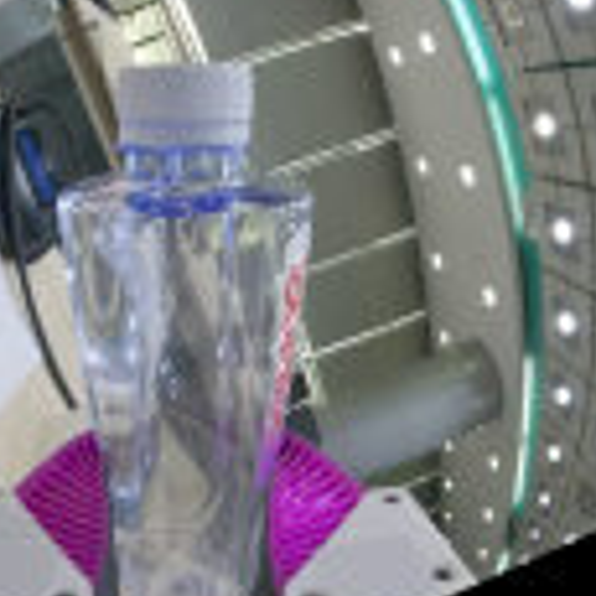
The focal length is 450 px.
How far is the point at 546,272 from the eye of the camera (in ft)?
10.399

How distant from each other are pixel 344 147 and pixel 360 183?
1.686 feet

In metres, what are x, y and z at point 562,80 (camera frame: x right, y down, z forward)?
(1.653, -1.168, 2.071)

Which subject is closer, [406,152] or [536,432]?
[536,432]

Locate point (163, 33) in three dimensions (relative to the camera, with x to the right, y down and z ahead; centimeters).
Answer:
(-123.8, -263.5, 381.8)

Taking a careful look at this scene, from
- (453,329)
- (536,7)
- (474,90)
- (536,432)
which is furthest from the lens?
(453,329)

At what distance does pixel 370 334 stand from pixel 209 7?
15.923 feet

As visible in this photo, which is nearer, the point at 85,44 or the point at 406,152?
the point at 85,44

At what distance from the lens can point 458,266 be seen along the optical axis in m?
4.999

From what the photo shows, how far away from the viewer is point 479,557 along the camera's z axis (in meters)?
6.357

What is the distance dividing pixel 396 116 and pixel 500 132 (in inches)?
85.45

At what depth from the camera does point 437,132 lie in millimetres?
4172

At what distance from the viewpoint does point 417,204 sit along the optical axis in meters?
5.609

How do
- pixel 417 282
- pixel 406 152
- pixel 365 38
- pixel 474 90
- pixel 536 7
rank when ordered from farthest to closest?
pixel 417 282
pixel 406 152
pixel 365 38
pixel 474 90
pixel 536 7

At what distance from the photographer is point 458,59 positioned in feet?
10.332

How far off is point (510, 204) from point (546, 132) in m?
0.947

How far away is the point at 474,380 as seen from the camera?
4614mm

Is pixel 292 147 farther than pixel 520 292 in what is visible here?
Yes

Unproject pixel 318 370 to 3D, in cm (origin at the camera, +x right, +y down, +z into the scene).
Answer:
(33.9, 108.8, 677.9)

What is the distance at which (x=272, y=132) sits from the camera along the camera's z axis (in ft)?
16.255

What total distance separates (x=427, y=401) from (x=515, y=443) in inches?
51.78

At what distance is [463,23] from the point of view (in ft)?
9.119

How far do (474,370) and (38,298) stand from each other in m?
4.814
